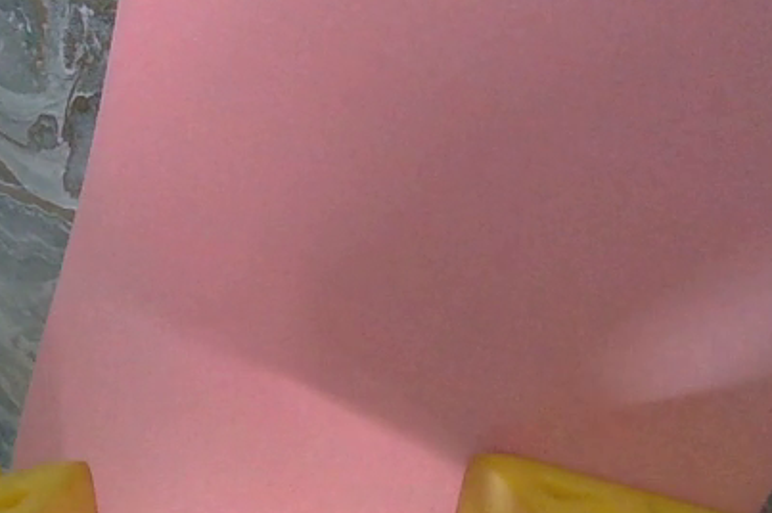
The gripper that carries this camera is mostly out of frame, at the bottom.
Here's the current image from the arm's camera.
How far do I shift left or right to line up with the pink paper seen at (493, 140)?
right by 0.023m
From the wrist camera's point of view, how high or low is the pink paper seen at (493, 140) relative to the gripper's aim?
up by 0.043m
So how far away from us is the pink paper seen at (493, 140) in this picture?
0.084m
